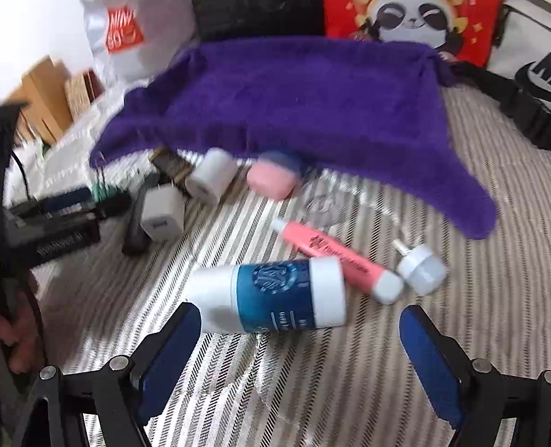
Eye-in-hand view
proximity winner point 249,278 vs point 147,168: point 249,278
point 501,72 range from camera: 22.8 centimeters
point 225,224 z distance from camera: 20.7 centimeters
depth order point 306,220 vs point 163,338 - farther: point 306,220
